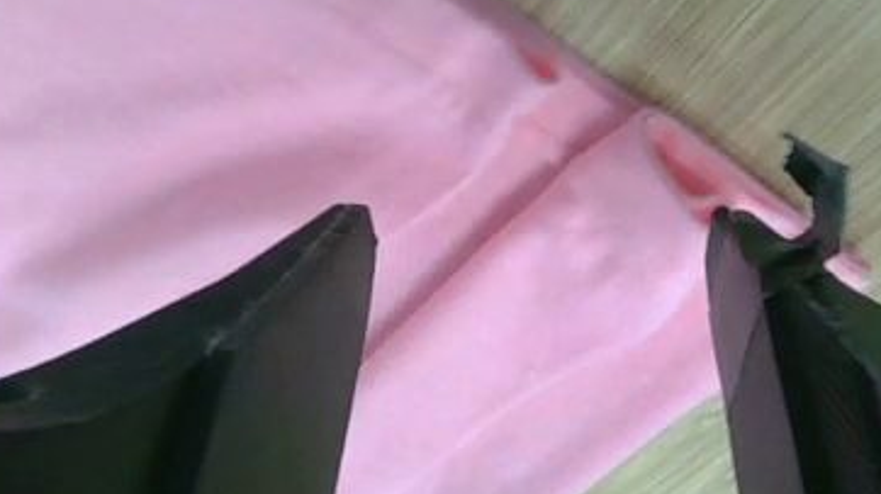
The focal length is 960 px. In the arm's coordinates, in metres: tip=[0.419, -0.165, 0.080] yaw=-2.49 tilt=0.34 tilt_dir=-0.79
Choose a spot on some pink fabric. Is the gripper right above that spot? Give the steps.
Pink fabric: pixel (164, 49)
Going straight down, the gripper lands at: (553, 64)
Offset right in the picture ≈ -0.083 m
Offset up in the picture ≈ -0.001 m
Picture right, in the arm's axes = (cos(yaw), sin(yaw)) = (cos(-2.49), sin(-2.49)) = (-0.795, -0.606)
Picture up, in the arm's axes = (-sin(yaw), cos(yaw)) = (0.606, -0.795)
Move = offset right * picture right + offset up * picture up = -0.083 * (-0.795, -0.606) + (-0.001) * (0.606, -0.795) = (0.065, 0.051) m
Target = tip + move = (0.419, -0.165) + (0.065, 0.051) = (0.484, -0.114) m
Length of the move = sqrt(0.065^2 + 0.051^2) = 0.083 m
Lined up (within 0.02 m)? 0.083 >= 0.02, so no
